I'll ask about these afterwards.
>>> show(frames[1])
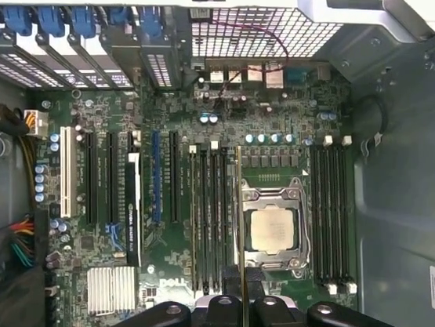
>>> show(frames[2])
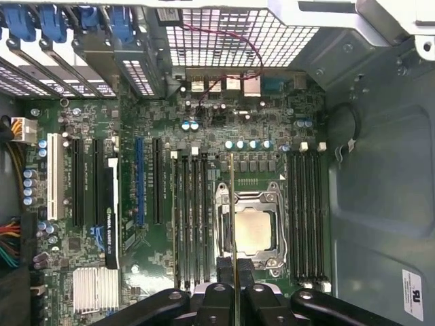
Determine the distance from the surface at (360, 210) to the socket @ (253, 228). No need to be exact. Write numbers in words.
Ten centimetres
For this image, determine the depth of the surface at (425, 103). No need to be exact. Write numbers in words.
Seventeen centimetres
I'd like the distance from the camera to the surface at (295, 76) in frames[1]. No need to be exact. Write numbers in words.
Thirty-two centimetres
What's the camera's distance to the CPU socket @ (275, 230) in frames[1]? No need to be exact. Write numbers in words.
Thirty-one centimetres
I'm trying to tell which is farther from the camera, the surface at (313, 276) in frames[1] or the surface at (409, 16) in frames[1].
The surface at (313, 276) in frames[1]
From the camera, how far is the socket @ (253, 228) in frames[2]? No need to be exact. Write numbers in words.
Twenty-eight centimetres
